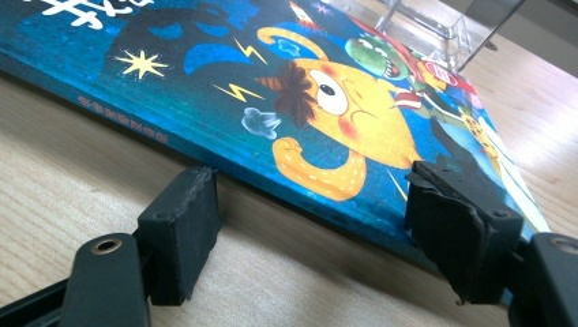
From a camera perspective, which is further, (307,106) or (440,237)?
(307,106)

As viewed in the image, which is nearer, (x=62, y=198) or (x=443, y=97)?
(x=62, y=198)

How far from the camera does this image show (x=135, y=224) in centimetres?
10.0

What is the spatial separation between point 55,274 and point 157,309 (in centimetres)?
3.3

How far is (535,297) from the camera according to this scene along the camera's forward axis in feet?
0.185

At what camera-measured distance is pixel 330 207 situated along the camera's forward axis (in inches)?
3.68

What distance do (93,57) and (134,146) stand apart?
35 millimetres

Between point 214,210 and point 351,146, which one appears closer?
point 214,210

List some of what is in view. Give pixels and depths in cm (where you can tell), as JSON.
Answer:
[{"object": "book", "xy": [225, 89], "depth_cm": 11.6}, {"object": "clear rack", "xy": [438, 21]}]

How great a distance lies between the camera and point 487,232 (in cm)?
6.3

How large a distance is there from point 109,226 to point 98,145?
36mm

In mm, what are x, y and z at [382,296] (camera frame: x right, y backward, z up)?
(36, -112, -51)

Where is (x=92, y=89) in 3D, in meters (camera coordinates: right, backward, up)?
(-0.061, -0.092, 0.023)

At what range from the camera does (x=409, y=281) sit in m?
0.121

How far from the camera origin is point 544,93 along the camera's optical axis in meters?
0.330

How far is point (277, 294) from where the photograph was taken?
10.1cm

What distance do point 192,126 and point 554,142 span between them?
1.001ft

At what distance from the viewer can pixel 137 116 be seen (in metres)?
0.091
